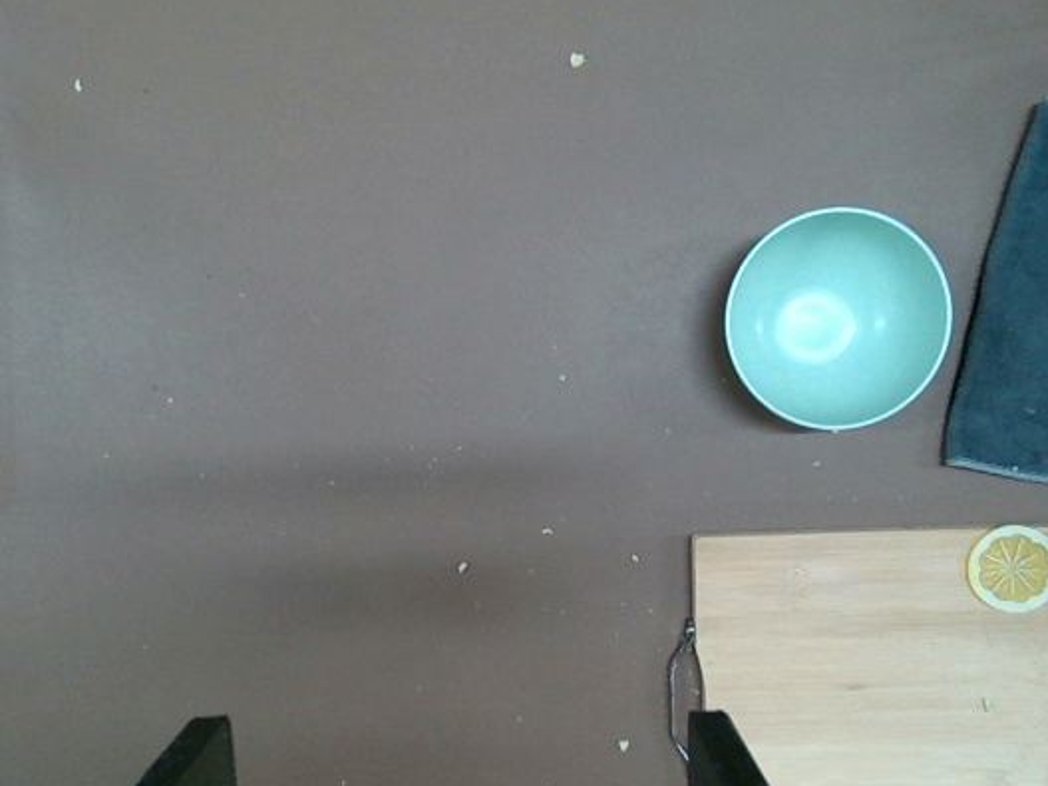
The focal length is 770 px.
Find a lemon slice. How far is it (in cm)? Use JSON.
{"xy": [1015, 560], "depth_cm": 49.8}
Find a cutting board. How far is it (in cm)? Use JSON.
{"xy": [887, 699], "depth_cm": 51.7}
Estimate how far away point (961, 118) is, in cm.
49.5
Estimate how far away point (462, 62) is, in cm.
52.1
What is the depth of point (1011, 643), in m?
0.506
